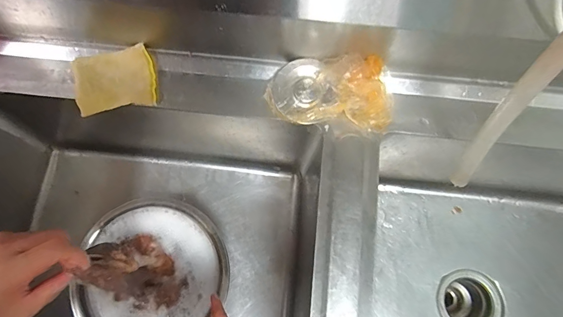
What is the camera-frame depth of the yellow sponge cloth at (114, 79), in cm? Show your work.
Opposite edges: (74, 87), (157, 74)
Real size across the line of sight: about 11.0 cm
Apparent size = sqrt((157 - 74)^2 + (87 - 74)^2) = 84 px
Focal length: about 350 px
Depth = focal length * real size / apparent size = 350 * 11.0 / 84 = 45.8 cm
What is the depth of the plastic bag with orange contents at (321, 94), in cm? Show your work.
Opposite edges: (264, 93), (391, 94)
Real size across the line of sight: about 15.6 cm
Apparent size = sqrt((391 - 264)^2 + (94 - 93)^2) = 127 px
Depth = focal length * real size / apparent size = 350 * 15.6 / 127 = 43.0 cm
